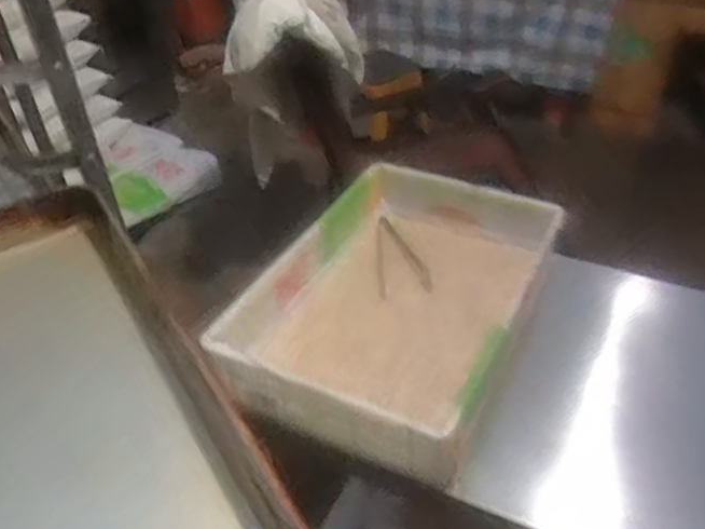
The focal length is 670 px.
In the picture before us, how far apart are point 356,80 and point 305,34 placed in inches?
10.64

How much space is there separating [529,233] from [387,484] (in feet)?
1.96

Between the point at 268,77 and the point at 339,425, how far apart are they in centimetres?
122.2

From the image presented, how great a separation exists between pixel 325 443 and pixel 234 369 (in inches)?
7.02

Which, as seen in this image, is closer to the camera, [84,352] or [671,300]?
[84,352]

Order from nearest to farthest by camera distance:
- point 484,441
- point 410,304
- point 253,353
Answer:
point 484,441 < point 253,353 < point 410,304

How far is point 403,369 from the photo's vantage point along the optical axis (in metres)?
1.12

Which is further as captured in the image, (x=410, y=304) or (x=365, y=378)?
(x=410, y=304)

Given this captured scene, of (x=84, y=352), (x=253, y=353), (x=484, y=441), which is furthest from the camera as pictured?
(x=253, y=353)

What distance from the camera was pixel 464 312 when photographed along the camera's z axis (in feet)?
4.03

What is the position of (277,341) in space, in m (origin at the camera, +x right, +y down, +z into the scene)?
(-0.127, 0.132, 1.158)

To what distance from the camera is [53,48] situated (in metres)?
0.66

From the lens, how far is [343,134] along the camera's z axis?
2157mm

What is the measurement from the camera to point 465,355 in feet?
3.70

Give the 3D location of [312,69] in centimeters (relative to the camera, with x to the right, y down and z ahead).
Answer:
(-11.4, -55.8, 192.2)

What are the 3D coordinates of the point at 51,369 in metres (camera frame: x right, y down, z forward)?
(-0.296, 0.104, 0.682)

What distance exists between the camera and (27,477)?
0.67 meters

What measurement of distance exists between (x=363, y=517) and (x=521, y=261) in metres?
0.60

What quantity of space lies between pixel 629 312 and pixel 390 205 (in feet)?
1.79

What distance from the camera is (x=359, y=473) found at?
1041 mm

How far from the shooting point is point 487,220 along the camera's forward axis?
1390mm

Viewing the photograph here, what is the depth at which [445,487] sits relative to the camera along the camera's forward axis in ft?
3.18

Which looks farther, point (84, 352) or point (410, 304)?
point (410, 304)
